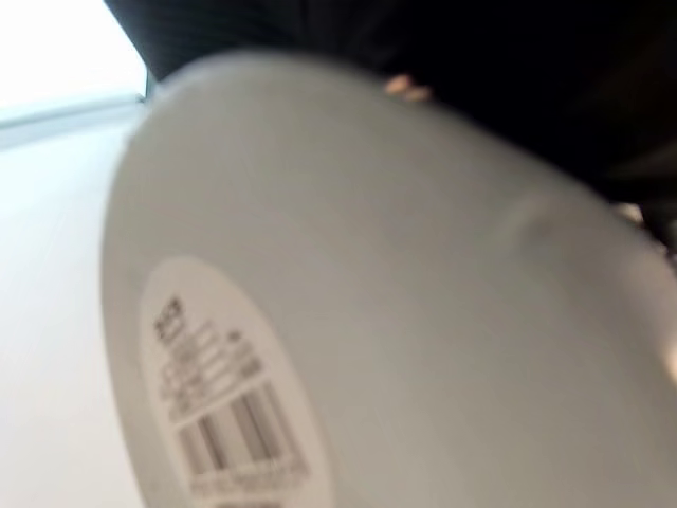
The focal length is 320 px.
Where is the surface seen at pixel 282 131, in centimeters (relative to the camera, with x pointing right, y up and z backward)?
(-1.2, 2.4, -5.7)

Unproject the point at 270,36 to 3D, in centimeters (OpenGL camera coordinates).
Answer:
(-3.8, 10.6, -15.1)

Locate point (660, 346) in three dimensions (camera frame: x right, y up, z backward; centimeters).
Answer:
(4.6, -1.3, -4.7)

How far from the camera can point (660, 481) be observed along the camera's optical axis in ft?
0.130

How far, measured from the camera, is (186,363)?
3.34 inches

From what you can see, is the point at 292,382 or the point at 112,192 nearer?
the point at 292,382

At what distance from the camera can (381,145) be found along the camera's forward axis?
0.053 m

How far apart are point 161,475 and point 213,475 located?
0.033 meters

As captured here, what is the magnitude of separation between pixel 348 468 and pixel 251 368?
0.028 metres

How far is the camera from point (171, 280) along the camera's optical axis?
0.081 metres

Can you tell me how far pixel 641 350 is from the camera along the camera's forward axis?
46mm

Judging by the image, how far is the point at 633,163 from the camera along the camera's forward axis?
0.161m

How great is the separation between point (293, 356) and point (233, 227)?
0.093 ft

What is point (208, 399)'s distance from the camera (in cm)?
8.2

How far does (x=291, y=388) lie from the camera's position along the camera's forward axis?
6.3cm

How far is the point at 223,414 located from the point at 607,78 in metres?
0.191

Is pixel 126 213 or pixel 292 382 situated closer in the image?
pixel 292 382

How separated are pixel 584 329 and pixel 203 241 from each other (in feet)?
0.235

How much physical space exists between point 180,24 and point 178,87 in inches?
5.19

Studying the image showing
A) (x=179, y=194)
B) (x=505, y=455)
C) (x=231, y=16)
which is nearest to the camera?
(x=505, y=455)

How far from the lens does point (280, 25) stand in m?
0.149

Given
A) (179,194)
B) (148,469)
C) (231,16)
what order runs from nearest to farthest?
(179,194) < (148,469) < (231,16)

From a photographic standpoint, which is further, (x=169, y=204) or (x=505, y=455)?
(x=169, y=204)
